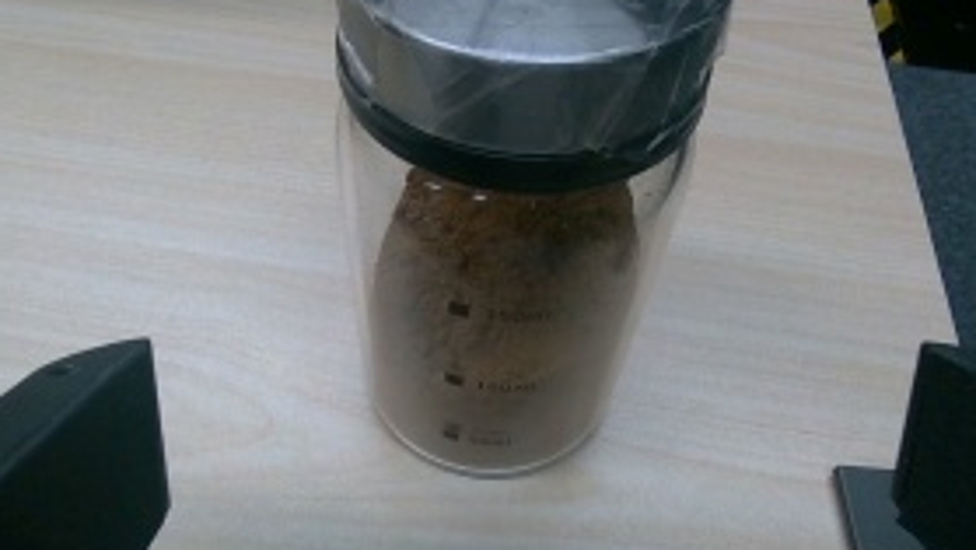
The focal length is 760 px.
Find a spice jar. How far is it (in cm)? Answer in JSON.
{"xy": [533, 5], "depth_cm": 8.4}
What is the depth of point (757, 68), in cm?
23.6
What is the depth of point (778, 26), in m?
0.251
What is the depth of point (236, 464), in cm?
15.2
